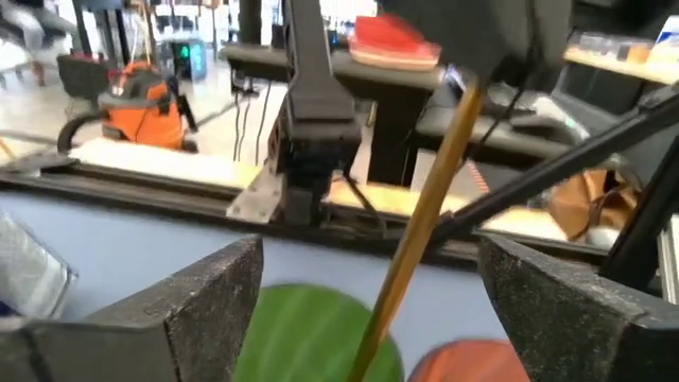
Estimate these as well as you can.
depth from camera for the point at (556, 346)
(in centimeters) Approx. 7.5 cm
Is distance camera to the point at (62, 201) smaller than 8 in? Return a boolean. False
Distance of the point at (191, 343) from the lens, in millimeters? Approx. 67 mm
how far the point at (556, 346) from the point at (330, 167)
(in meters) Approx. 0.291 m
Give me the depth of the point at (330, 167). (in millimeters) Approx. 353 mm
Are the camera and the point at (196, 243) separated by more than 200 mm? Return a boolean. True
